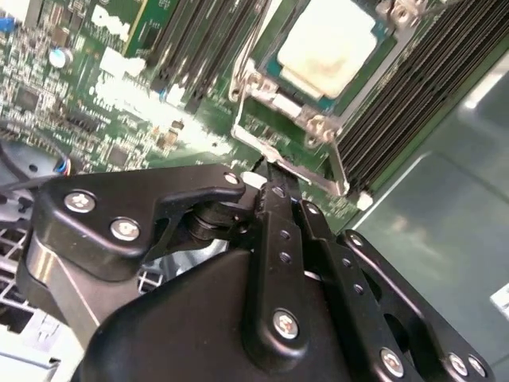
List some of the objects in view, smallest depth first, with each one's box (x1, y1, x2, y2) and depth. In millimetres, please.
1. black memory slot: [151, 0, 208, 92], 164 mm
2. black memory slot: [185, 0, 258, 113], 165 mm
3. black memory slot: [147, 0, 199, 67], 166 mm
4. silver cylindrical capacitor: [49, 48, 73, 68], 167 mm
5. black memory slot: [165, 0, 219, 83], 171 mm
6. black memory slot: [338, 0, 509, 188], 172 mm
7. black memory slot: [176, 0, 235, 82], 174 mm
8. green motherboard: [0, 0, 438, 231], 180 mm

